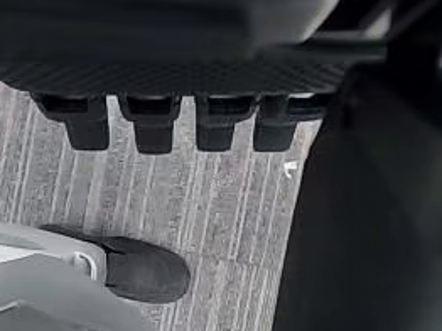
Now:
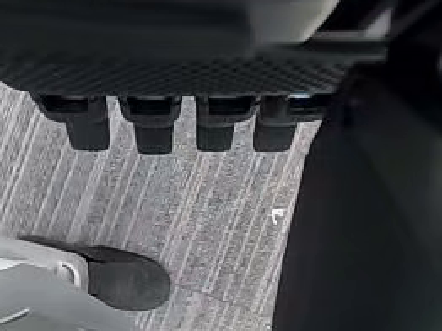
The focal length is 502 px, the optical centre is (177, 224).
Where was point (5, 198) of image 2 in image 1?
[16, 197]
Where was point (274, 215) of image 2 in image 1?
[286, 169]
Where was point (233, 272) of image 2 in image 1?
[255, 234]
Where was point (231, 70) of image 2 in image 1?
on the gripper
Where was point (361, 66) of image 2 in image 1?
on the gripper
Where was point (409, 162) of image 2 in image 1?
on the gripper
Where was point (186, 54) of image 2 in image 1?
on the gripper
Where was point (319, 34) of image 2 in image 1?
on the gripper
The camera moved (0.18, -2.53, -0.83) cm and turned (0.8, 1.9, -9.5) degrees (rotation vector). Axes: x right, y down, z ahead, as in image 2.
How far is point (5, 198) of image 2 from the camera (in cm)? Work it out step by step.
Same point in image 1: (16, 197)
Lens distortion: small
Without the rotation = (16, 197) rotated by (-0.8, -1.9, 9.5) degrees = (4, 176)
Disparity in y = 176 - 198 = -22 px
Pixels from centre = 176 - 224 = -48 px
Depth = (focal length × move down - pixels from centre × move ahead) / disparity = (502 × (-2.53) - (-48) × (-0.83)) / (-22) = (-1270.06 - 39.84) / (-22) = -1309.9 / (-22) = 59.5 cm
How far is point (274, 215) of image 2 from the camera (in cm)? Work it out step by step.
Same point in image 1: (286, 169)
Lens distortion: small
Without the rotation = (286, 169) rotated by (-0.8, -1.9, 9.5) degrees = (276, 194)
Disparity in y = 194 - 215 = -21 px
Pixels from centre = 194 - 224 = -30 px
Depth = (focal length × move down - pixels from centre × move ahead) / disparity = (502 × (-2.53) - (-30) × (-0.83)) / (-21) = (-1270.06 - 24.9) / (-21) = -1294.96 / (-21) = 61.7 cm
